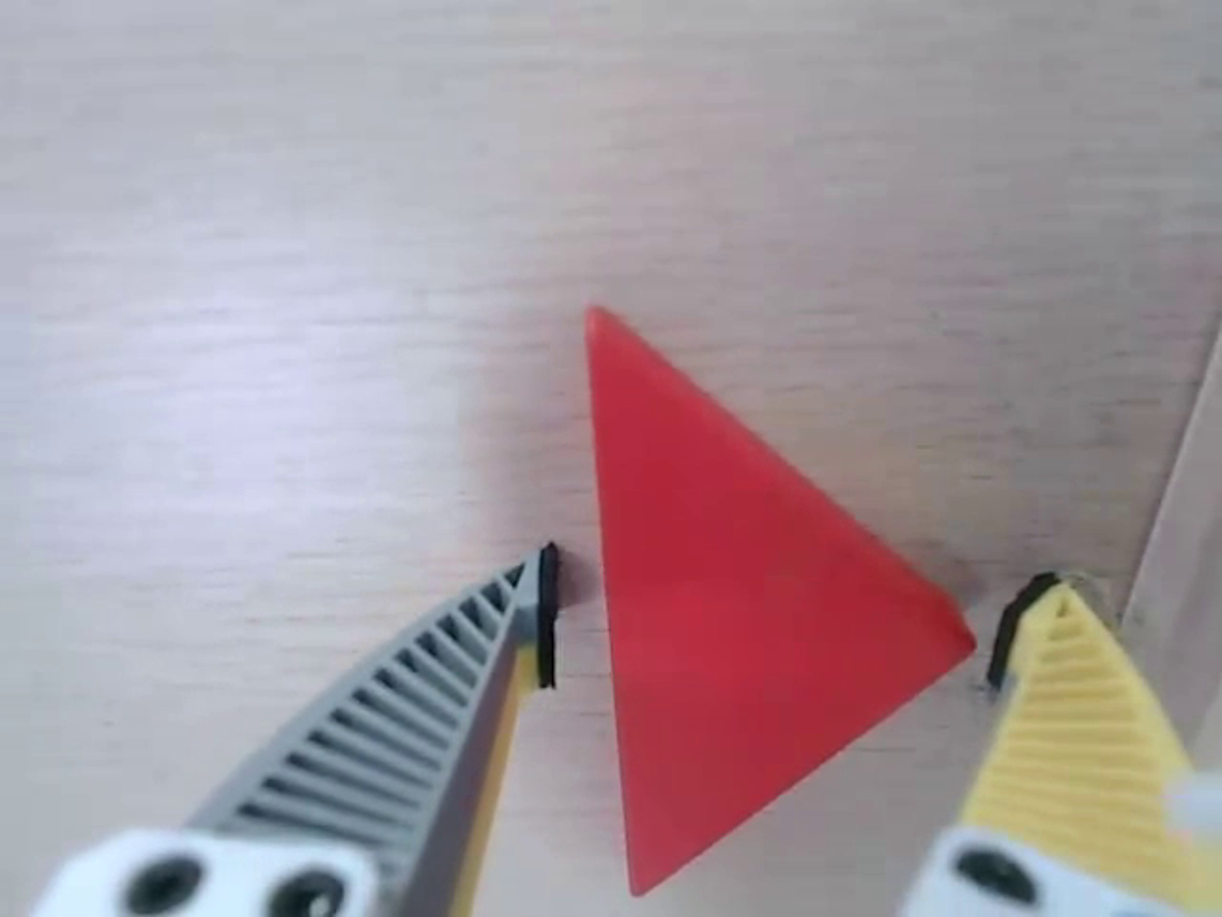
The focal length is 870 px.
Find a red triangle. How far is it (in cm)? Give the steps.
Position in the image: (774, 631)
Edges: (609, 602), (921, 577)
Apparent size = √((921 − 609)² + (602 − 577)²) = 313 px
Real size ≈ 4.3 cm
Depth = focal length × real size ÷ apparent size = 870 × 4.3 ÷ 313 = 12.0 cm
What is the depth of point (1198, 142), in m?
0.09
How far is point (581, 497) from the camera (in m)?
0.12
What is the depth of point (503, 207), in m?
0.10
